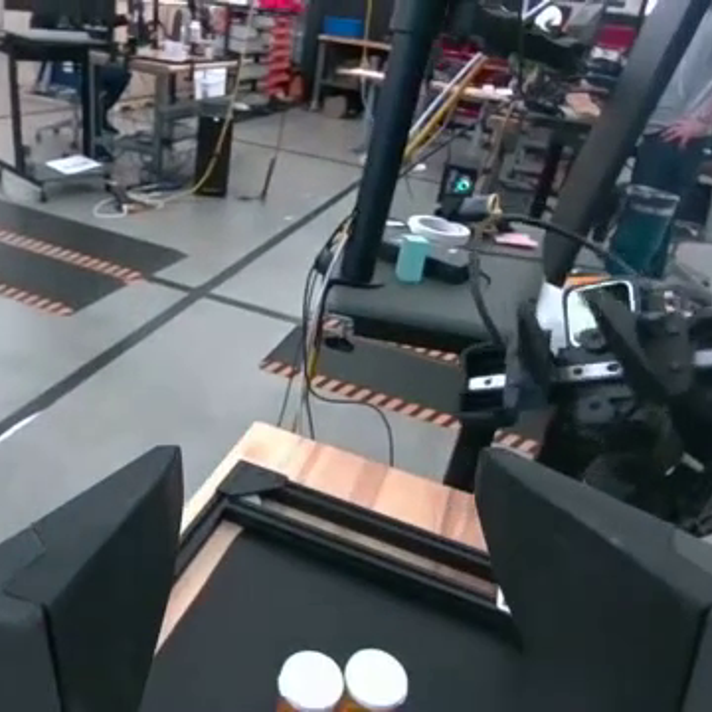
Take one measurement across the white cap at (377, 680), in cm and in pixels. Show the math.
True span ≈ 4.3 cm
Edge pixels: (347, 680), (406, 680)
Apparent span = 406 - 347 = 59 px
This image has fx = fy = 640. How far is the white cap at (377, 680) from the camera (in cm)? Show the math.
Distance = focal length × true span / apparent span = 640 × 4.3 / 59 = 46.6 cm
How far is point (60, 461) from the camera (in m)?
1.960
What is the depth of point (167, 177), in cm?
444.4
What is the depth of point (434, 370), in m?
2.637
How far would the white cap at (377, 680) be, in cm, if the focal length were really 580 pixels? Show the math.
Distance = focal length × true span / apparent span = 580 × 4.3 / 59 = 42.3 cm
